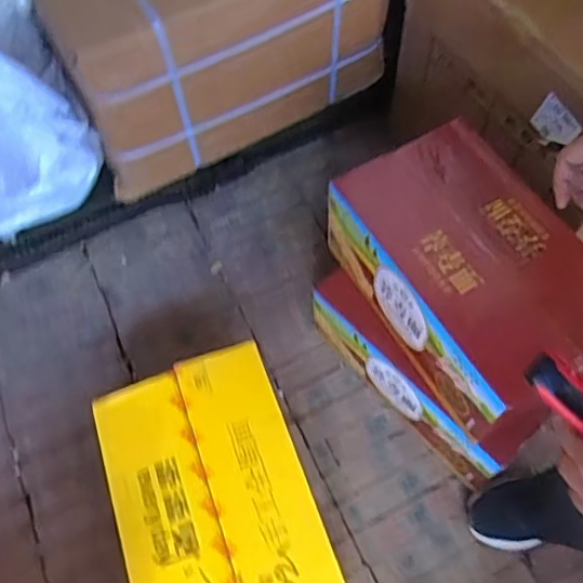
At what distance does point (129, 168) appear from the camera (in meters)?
0.98

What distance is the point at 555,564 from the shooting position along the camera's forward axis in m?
0.97

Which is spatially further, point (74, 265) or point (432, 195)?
point (74, 265)

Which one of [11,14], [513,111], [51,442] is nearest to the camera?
[11,14]

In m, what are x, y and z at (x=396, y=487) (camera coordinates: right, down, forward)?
(0.173, 0.321, 1.035)

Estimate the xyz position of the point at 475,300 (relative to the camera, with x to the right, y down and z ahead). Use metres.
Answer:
(0.233, 0.010, 0.776)

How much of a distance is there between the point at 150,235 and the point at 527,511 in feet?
2.74

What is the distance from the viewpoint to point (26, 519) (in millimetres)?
1072

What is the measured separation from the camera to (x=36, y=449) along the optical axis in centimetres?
107.8

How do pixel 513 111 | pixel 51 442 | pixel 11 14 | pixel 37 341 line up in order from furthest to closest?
pixel 37 341, pixel 51 442, pixel 513 111, pixel 11 14

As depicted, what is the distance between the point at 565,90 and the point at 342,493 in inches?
28.04

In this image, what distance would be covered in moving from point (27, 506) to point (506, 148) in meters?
1.00

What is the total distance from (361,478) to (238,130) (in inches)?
24.37

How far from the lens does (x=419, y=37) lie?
1.10m

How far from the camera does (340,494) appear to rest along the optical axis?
3.380 ft

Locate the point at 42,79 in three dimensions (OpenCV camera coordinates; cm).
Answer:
(-35.1, -30.0, 86.0)

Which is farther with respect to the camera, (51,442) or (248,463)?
(51,442)

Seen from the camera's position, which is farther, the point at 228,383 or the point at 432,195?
the point at 228,383

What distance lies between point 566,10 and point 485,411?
0.58 meters

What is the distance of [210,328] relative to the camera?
1.16 meters

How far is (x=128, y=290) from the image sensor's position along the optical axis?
1.24 metres

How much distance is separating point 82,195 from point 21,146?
199 millimetres

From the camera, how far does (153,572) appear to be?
85.5 cm
